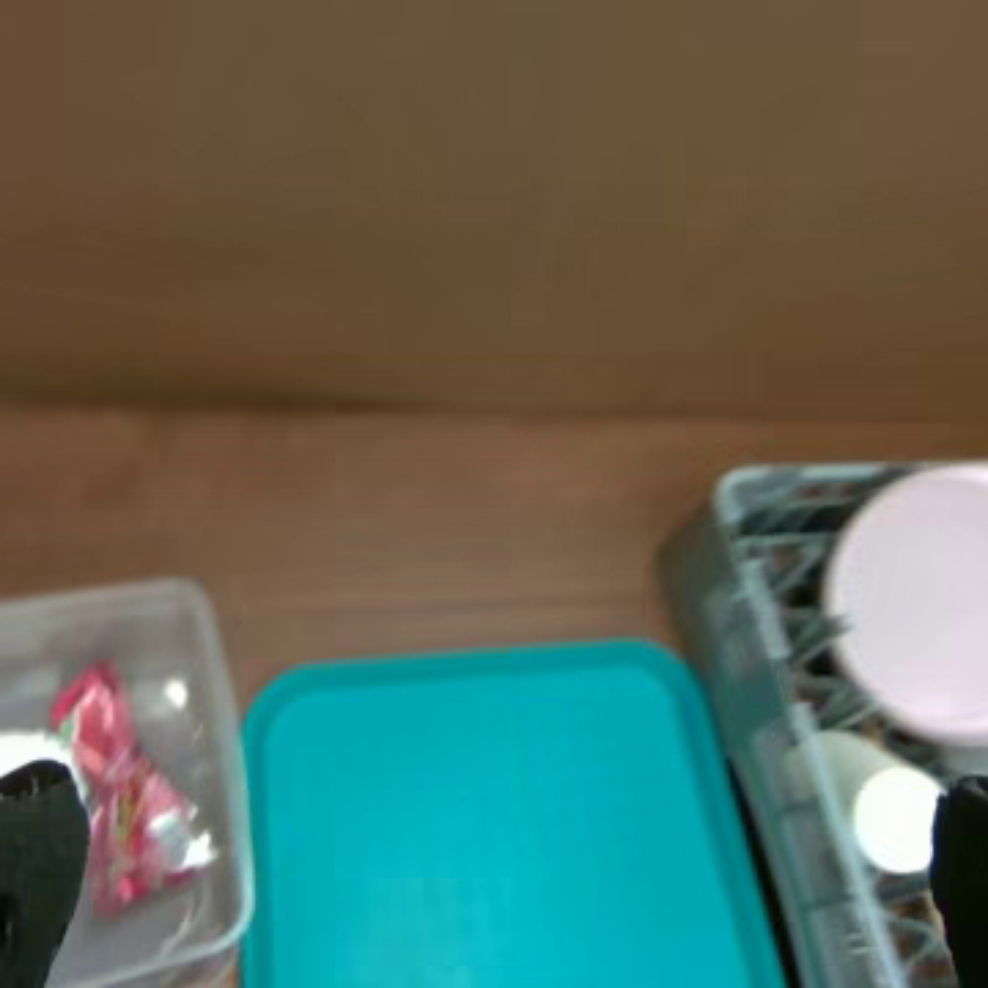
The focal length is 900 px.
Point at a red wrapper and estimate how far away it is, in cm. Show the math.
Pixel: (146, 846)
Edge pixels: (62, 692), (160, 888)
Size in pixels = √((160 - 62)² + (888 - 692)²) = 219 px
Actual size ≈ 12.4 cm
Depth = focal length × actual size / size in pixels = 900 × 12.4 / 219 = 51.0 cm
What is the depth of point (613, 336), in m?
0.662
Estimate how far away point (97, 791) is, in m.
0.480
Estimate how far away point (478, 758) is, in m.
0.572
